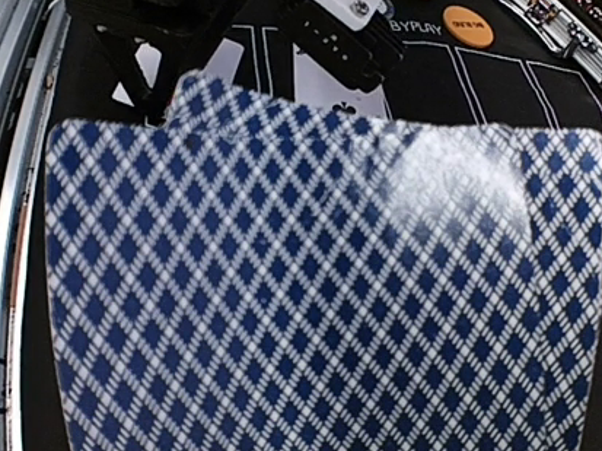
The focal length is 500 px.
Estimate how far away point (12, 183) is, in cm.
23.9
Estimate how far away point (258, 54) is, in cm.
31.0
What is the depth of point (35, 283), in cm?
18.8
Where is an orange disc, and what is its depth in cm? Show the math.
Position in the image: (468, 27)
Opposite edges: (444, 11), (492, 43)
Apparent size = sqrt((492 - 444)^2 + (43 - 11)^2) = 58 px
Physical size ≈ 4.9 cm
Depth = focal length * physical size / apparent size = 500 * 4.9 / 58 = 42.2 cm
